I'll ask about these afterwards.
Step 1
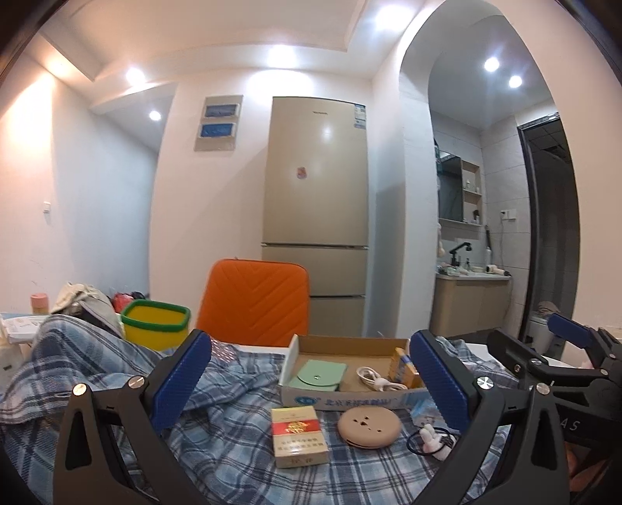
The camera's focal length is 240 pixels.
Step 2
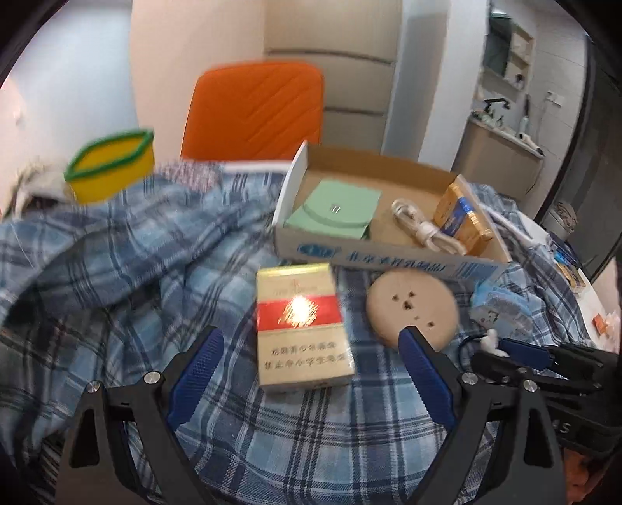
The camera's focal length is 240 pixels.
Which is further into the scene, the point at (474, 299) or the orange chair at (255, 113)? the orange chair at (255, 113)
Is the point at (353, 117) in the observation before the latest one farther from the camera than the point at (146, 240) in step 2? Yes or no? yes
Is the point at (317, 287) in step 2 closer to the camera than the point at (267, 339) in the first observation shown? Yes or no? yes
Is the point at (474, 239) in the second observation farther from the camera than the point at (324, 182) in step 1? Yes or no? no
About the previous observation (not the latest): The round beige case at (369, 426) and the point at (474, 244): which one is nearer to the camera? the round beige case at (369, 426)
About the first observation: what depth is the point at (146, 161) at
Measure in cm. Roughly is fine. 271 cm
